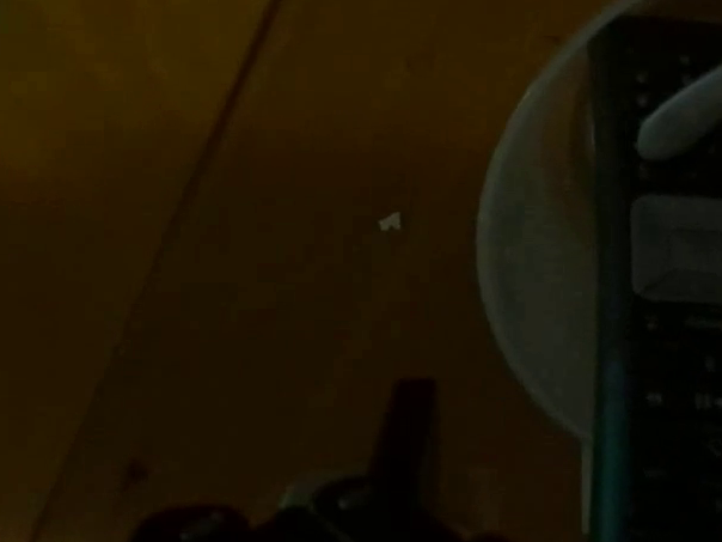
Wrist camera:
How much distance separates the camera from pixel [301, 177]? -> 32.3 centimetres
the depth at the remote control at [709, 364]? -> 18.8 centimetres
